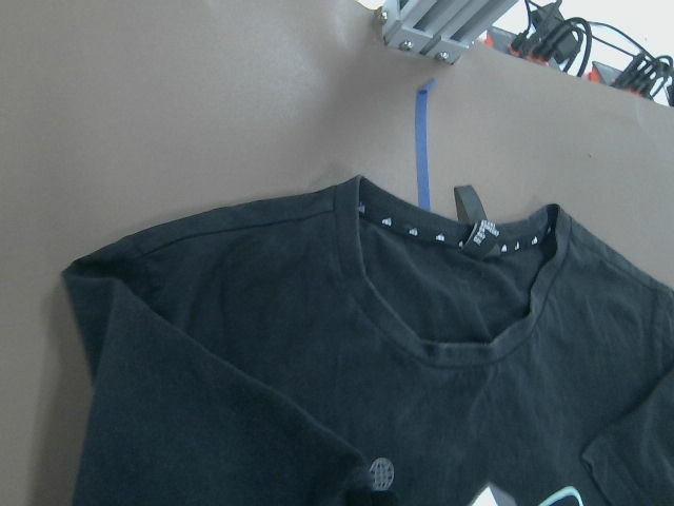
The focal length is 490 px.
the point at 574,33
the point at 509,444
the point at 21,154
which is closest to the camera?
the point at 21,154

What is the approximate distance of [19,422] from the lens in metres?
0.22

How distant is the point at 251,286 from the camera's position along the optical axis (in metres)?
0.28

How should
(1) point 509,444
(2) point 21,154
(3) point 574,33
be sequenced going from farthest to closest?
(3) point 574,33 > (1) point 509,444 > (2) point 21,154

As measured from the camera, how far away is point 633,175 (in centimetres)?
46.3

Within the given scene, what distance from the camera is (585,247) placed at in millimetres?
403

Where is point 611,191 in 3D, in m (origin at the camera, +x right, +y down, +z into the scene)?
(0.248, -0.058, 0.444)

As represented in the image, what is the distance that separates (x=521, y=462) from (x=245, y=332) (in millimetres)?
212

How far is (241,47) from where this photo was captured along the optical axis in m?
0.31

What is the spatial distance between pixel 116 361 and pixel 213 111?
0.508 feet

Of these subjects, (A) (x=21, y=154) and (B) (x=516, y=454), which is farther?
(B) (x=516, y=454)

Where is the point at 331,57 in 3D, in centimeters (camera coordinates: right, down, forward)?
(-0.4, -13.8, 34.1)

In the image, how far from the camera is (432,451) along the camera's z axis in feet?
1.01

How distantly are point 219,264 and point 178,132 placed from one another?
8.1 cm

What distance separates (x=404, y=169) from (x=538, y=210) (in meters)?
0.12

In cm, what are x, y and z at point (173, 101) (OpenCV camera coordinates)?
(-9.6, -9.0, 28.7)

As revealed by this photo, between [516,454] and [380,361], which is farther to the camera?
[516,454]

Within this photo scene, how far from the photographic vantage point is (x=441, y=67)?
38.4 cm

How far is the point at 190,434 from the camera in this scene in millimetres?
230

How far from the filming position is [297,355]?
28.3 centimetres

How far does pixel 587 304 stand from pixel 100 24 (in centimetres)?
39.6

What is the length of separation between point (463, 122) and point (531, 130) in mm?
73

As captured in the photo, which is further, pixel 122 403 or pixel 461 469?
pixel 461 469
